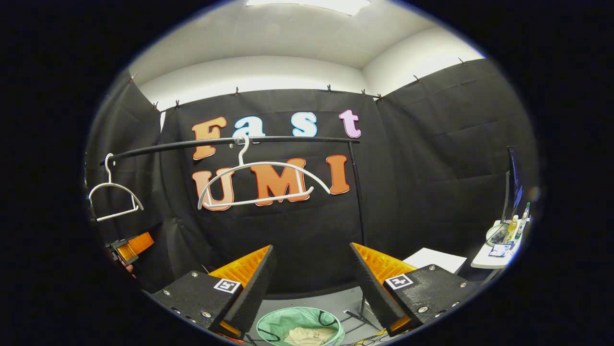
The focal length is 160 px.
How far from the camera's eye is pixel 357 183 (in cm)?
57.1

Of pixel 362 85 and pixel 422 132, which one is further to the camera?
pixel 362 85

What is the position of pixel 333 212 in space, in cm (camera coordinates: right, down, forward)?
(19.0, 29.9, 109.9)

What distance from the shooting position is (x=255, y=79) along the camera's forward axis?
154.0 cm

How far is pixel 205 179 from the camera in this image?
0.897 metres

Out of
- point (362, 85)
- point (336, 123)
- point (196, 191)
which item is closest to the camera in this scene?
point (196, 191)

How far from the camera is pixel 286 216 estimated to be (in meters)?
1.016

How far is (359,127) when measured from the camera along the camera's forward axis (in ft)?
4.155

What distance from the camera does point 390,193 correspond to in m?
1.277

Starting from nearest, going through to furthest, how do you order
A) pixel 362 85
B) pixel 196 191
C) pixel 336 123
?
pixel 196 191, pixel 336 123, pixel 362 85

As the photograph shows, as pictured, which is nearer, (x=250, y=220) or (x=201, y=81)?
(x=250, y=220)

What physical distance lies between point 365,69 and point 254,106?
2.452 meters

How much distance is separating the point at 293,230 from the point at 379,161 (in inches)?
39.00

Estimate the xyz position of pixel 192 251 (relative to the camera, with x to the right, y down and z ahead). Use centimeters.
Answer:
(-85.0, 62.2, 74.3)

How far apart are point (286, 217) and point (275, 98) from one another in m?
1.061

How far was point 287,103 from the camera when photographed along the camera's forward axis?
1.115 meters

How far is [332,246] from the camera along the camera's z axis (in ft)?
3.483

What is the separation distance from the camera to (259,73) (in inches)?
61.38

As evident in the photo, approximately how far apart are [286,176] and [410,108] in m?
1.386

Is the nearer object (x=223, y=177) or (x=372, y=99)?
(x=223, y=177)

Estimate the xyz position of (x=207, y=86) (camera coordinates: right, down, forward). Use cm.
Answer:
(-128.9, -131.1, 129.8)

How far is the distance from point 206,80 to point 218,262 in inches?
91.83

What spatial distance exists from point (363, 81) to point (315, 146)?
7.355 feet
